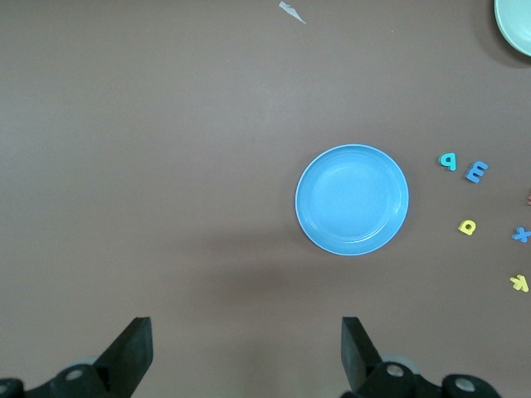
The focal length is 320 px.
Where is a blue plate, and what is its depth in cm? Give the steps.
Pixel: (353, 195)
Edges: (295, 199), (408, 199)
Size in the image = 408 - 295 = 113 px
True size ≈ 19.6 cm
Depth = focal length · true size / size in the image = 320 · 19.6 / 113 = 55.5 cm
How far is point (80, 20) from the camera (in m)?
0.55
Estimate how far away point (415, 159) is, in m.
0.57
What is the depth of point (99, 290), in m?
0.61
